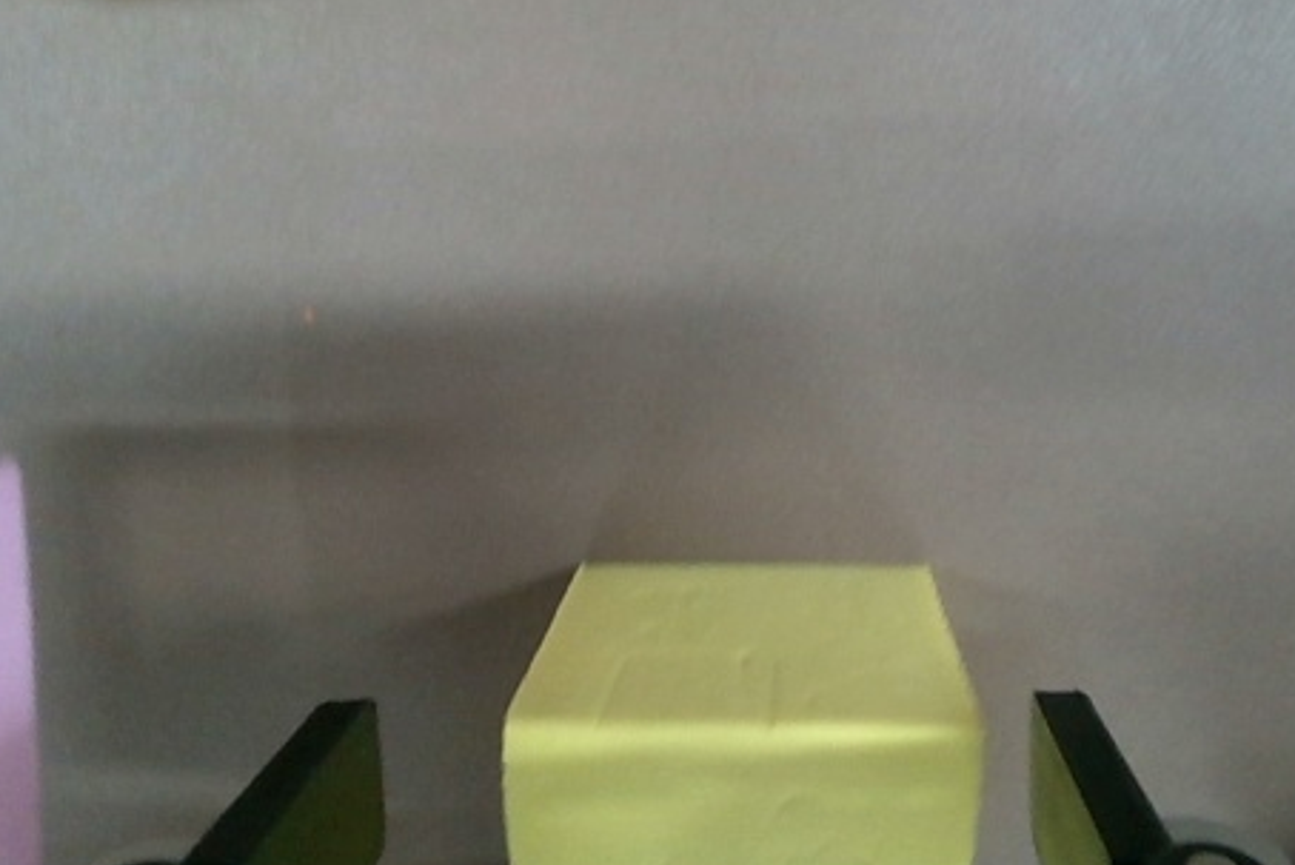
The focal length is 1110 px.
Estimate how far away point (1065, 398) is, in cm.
19.4
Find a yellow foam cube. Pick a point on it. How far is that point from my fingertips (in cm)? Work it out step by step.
Where the fingertips would meet: pixel (707, 715), depth ≈ 16.4 cm
Yellow foam cube: pixel (745, 743), depth ≈ 13.2 cm
Forward = object depth - fingertip depth = 13.2 - 16.4 = -3.2 cm
Right of the fingertips ≈ 0.7 cm
Down from the fingertips ≈ -0.8 cm
Total distance = √(forward² + right² + down²) = √((-3.2)² + 0.7² + (-0.8)²) = 3.4 cm
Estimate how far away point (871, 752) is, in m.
0.132
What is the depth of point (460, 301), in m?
0.191
